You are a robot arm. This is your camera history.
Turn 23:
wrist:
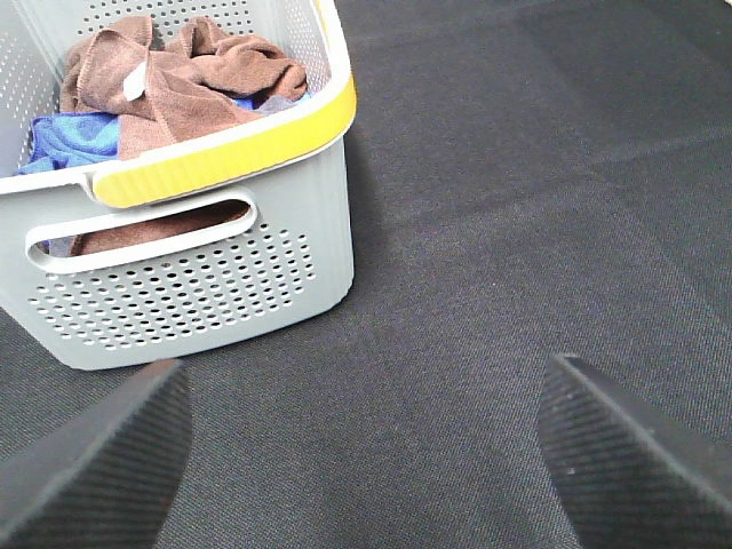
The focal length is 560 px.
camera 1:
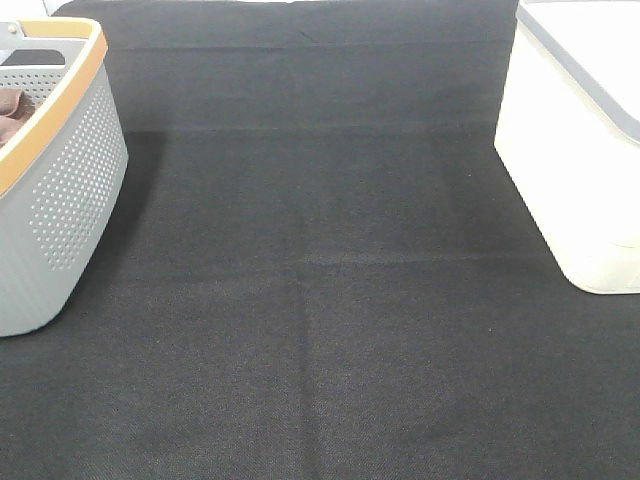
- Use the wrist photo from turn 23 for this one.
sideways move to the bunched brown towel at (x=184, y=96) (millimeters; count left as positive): 129
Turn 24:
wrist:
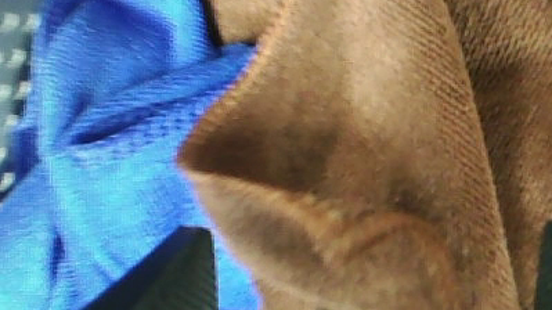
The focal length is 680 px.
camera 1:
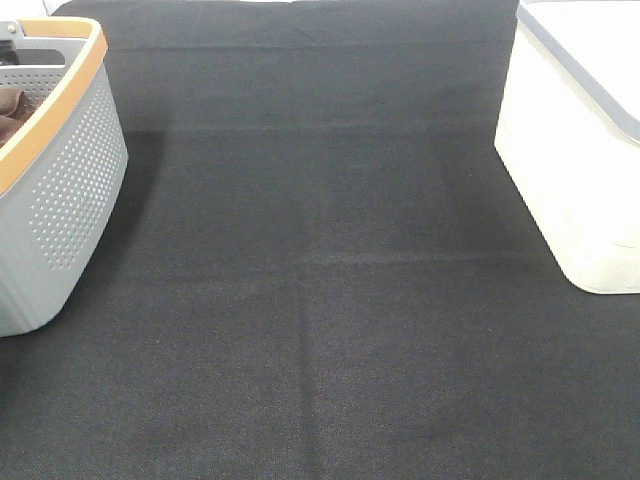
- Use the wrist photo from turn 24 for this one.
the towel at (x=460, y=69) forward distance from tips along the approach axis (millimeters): 37
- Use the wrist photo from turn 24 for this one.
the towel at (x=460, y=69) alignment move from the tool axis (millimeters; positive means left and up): [-19, 25]
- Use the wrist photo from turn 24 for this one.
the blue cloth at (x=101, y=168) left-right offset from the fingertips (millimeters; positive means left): 64
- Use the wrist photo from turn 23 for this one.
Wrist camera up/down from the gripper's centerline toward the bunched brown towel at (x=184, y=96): up
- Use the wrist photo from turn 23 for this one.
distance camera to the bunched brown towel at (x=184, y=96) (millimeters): 426
